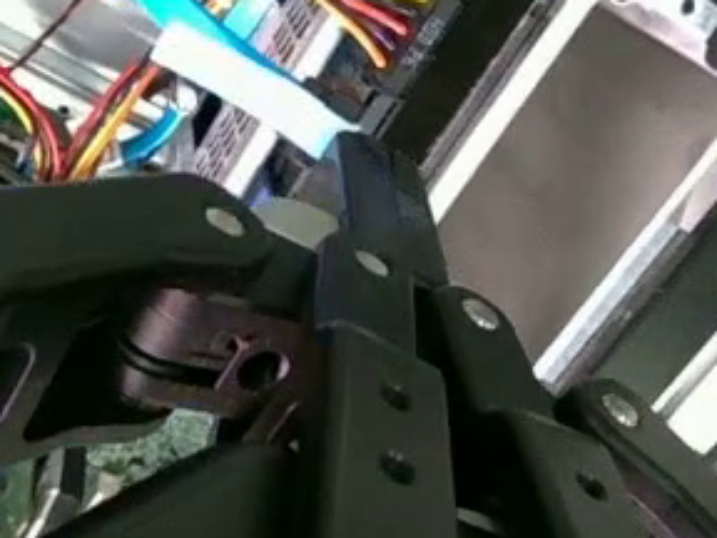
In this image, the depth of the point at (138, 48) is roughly 33.9cm.
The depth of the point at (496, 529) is 9.8cm.
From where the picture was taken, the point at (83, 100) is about 34.2cm away.
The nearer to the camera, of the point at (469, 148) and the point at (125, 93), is the point at (469, 148).
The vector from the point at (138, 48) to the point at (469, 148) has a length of 17.2cm.
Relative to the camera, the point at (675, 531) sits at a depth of 11.3cm.
